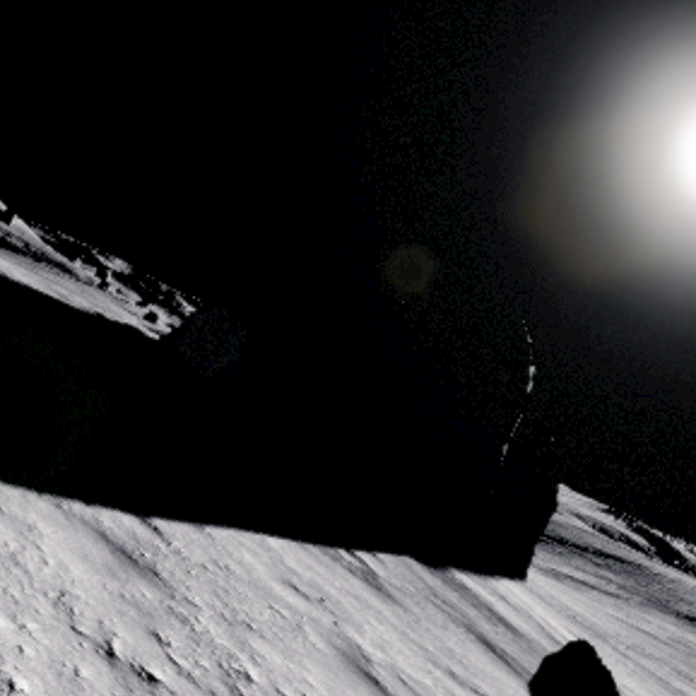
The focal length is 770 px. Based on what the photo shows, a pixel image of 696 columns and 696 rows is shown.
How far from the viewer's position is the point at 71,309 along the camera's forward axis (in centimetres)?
1968

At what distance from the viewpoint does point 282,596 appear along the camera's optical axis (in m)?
7.39

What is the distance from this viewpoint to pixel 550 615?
25.7 metres

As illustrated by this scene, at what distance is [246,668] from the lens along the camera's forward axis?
5.25 metres

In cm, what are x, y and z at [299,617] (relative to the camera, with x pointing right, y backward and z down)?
(-45, -710, 243)

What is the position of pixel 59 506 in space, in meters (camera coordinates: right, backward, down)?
(-2.10, -5.58, 1.15)

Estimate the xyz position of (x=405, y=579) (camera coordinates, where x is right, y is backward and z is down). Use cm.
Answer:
(91, -1284, 376)

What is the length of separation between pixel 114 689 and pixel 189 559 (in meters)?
2.68

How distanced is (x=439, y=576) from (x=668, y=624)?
1771 inches

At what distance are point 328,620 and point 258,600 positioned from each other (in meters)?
1.17

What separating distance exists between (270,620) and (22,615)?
2.94m

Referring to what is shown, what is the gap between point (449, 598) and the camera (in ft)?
45.7

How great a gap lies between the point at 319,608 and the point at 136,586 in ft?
9.92

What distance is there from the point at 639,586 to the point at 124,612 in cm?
7137

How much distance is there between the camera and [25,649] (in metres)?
3.63

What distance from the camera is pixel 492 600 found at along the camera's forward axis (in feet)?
60.8

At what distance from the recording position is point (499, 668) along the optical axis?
11057 mm

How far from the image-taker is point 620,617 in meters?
44.8
